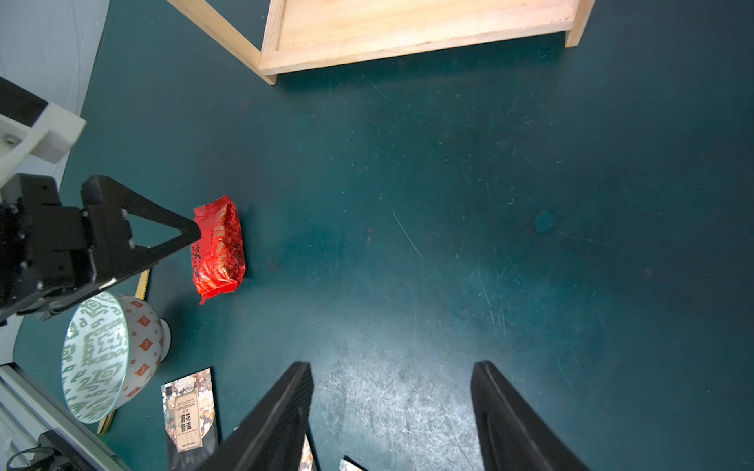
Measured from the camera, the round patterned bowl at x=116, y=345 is 311 mm away.
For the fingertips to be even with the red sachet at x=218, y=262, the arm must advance 160 mm.
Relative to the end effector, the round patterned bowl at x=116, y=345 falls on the left.
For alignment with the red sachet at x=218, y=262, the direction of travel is left.
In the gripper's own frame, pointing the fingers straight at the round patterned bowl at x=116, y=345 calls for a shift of 318 mm left and 165 mm down.
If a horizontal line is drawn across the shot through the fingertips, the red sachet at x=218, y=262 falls above it.
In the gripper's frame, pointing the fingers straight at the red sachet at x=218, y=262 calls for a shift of 170 mm left and 58 mm down.
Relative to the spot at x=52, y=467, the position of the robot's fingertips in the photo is higher.
